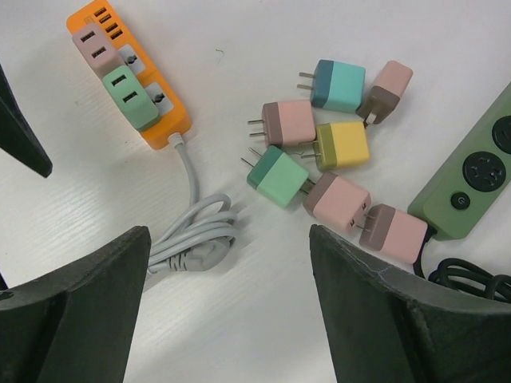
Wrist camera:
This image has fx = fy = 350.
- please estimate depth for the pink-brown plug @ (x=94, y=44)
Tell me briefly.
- I'd say 28.6 centimeters.
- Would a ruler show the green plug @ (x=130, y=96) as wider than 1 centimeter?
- yes
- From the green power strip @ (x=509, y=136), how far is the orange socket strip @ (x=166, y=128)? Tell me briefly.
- That's roughly 31.1 centimeters.
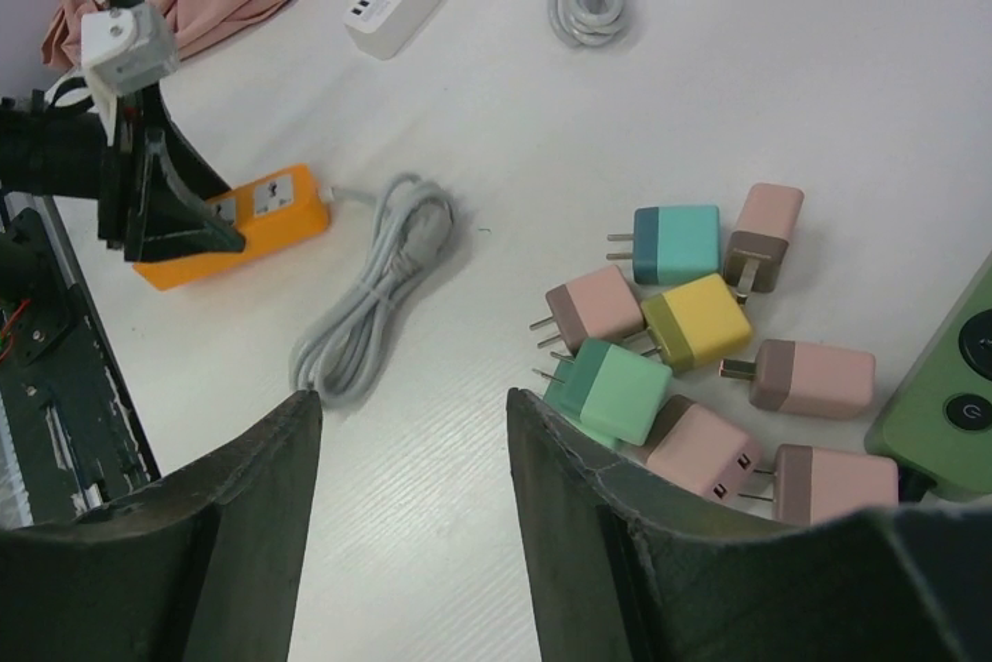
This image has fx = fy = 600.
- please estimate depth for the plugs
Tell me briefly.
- I'd say 31.3 centimeters.
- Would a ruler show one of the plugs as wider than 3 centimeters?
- yes
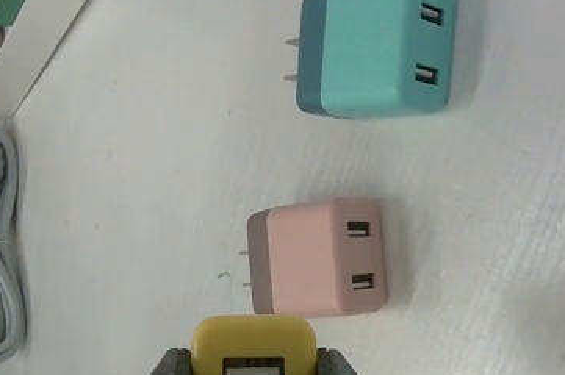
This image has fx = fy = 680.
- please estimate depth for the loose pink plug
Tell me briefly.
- I'd say 22.9 centimeters.
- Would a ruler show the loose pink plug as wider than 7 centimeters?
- no
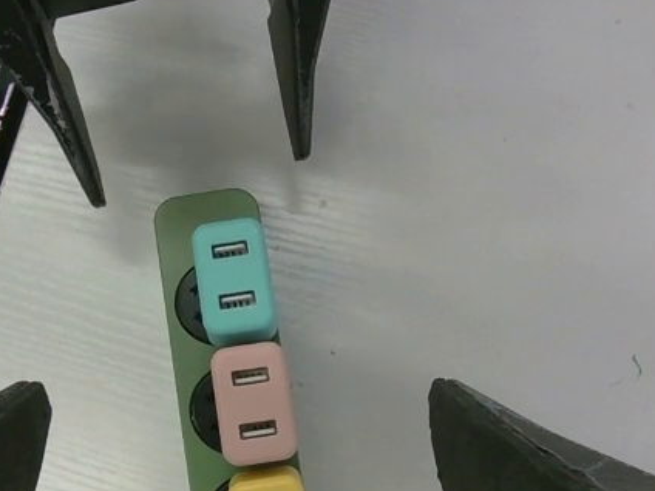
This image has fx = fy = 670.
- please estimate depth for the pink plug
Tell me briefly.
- I'd say 22.5 centimeters.
